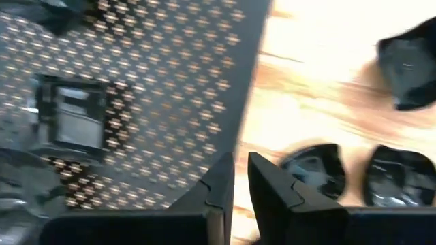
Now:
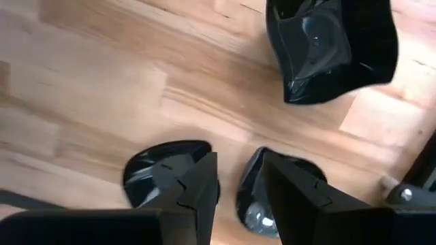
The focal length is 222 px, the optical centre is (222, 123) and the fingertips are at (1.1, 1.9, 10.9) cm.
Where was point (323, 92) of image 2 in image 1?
[425, 100]
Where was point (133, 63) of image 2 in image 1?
[277, 97]
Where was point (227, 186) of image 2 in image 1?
[354, 176]
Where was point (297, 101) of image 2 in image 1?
[404, 108]
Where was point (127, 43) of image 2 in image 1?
[272, 85]
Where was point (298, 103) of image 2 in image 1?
[405, 109]
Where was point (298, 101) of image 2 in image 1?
[405, 108]
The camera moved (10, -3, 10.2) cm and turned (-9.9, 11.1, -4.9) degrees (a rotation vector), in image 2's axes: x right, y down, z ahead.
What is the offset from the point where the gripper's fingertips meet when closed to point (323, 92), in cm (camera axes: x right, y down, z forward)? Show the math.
Match in image 1: (425, 100)
Lens distortion: small
Corrected for the turn = (425, 100) rotated by (9.9, -11.1, 4.9) degrees = (363, 80)
Parallax in x = 363 - 323 = 40 px
Pixels from centre = 363 - 222 = 141 px
Depth = (focal length * move right - pixels from centre * move ahead) / parallax = (222 * 10 - 141 * 10.2) / 40 = (2220 - 1438.2) / 40 = 781.8 / 40 = 19.5 cm
Right of the camera = (x - centre x) * depth / focal length = (323 - 222) * 19.5 / 222 = 8.9 cm
Down from the camera = (y - centre y) * depth / focal length = (92 - 123) * 19.5 / 222 = -2.7 cm
Offset = (right, down, depth) - fingertips = (8.9, -2.7, 19.5) - (1.1, 1.9, 10.9) = (7.8, -4.6, 8.6) cm
Would the fingertips close on that exact spot? no
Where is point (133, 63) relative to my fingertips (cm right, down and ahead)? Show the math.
Match in image 1: (277, 97)
Lens distortion: small
Corrected for the turn = (277, 97) rotated by (9.9, -11.1, 4.9) degrees = (238, 61)
Parallax in x = 238 - 133 = 105 px
Pixels from centre = 238 - 222 = 16 px
Depth = (focal length * move right - pixels from centre * move ahead) / parallax = (222 * 10 - 16 * 10.2) / 105 = (2220 - 163.2) / 105 = 2056.8 / 105 = 19.6 cm
Right of the camera = (x - centre x) * depth / focal length = (133 - 222) * 19.6 / 222 = -7.9 cm
Down from the camera = (y - centre y) * depth / focal length = (63 - 123) * 19.6 / 222 = -5.3 cm
Offset = (right, down, depth) - fingertips = (-7.9, -5.3, 19.6) - (1.1, 1.9, 10.9) = (-9.0, -7.2, 8.7) cm
Would the fingertips close on that exact spot? no
